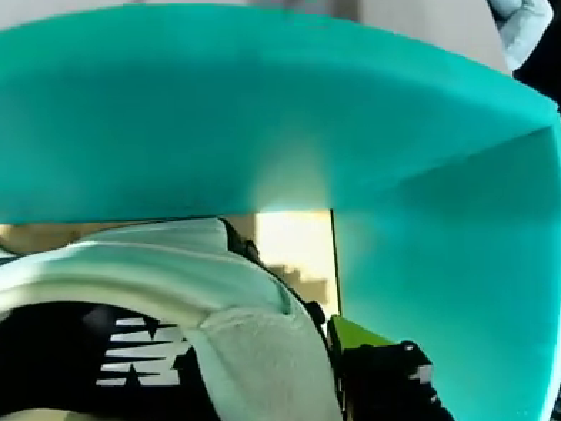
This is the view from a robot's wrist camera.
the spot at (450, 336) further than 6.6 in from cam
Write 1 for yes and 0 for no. 0
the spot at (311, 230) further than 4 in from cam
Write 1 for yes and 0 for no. 1
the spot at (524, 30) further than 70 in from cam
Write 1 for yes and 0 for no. 0
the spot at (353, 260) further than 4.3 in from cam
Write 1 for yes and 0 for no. 1
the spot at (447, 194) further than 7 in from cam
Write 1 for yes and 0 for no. 0
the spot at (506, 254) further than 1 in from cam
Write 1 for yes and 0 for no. 1
